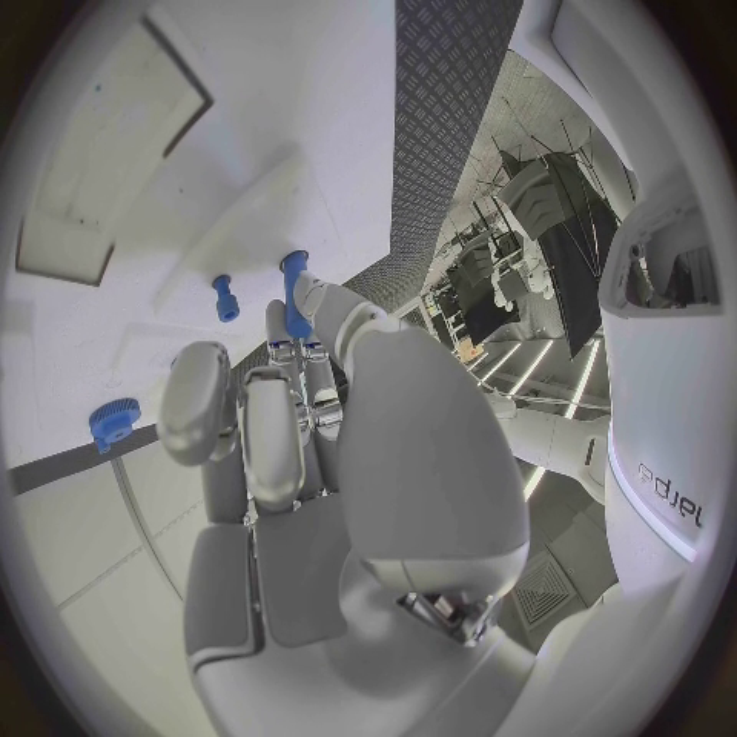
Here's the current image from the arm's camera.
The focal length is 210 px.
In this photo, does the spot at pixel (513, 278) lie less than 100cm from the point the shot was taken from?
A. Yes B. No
B
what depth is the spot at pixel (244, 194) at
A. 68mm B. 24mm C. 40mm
A
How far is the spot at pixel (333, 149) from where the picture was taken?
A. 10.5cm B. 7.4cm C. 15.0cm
B
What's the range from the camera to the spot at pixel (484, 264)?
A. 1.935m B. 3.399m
A
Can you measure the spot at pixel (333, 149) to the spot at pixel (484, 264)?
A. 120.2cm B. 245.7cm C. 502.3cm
B
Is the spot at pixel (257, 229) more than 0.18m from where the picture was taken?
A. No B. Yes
A
